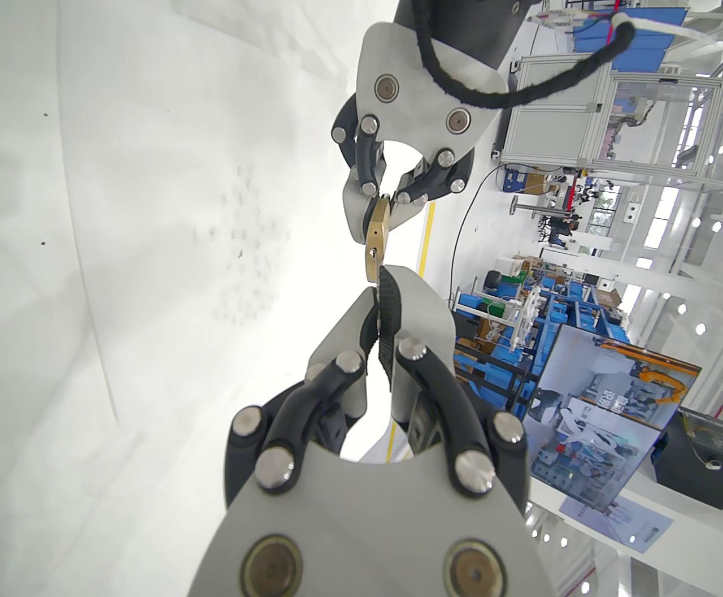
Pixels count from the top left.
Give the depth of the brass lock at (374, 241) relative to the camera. Roughly 161 millimetres.
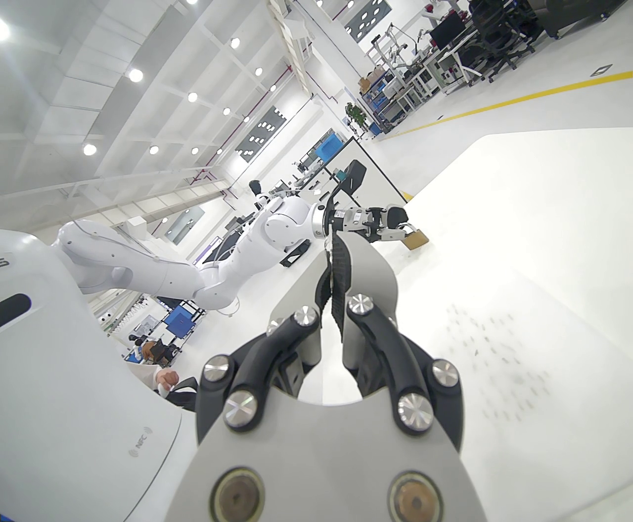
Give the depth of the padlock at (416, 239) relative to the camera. Roughly 467 millimetres.
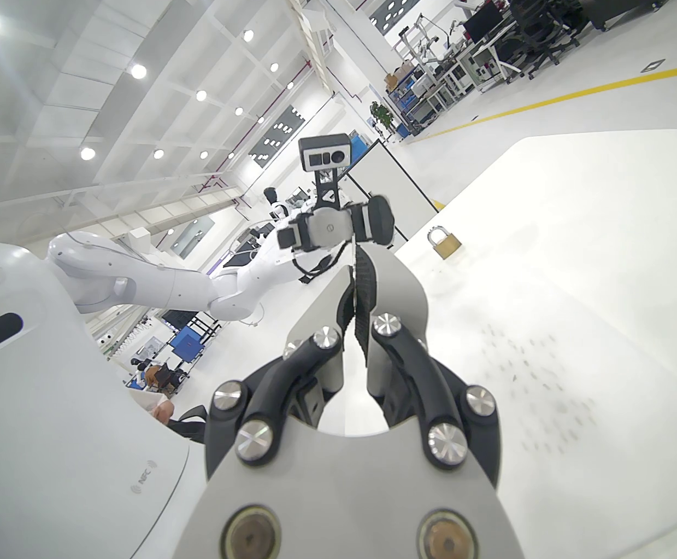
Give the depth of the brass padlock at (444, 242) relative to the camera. Roughly 481 millimetres.
